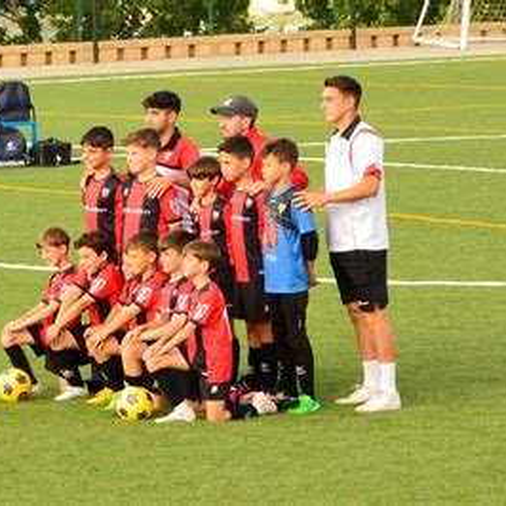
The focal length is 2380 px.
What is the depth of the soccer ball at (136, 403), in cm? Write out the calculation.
Endpoints: (113, 404), (154, 404)
Physical size ~ 23.2 cm
Size in the image = 154 - 113 = 41 px
Depth = focal length * physical size / size in the image = 2380 * 23.2 / 41 = 1346.7 cm
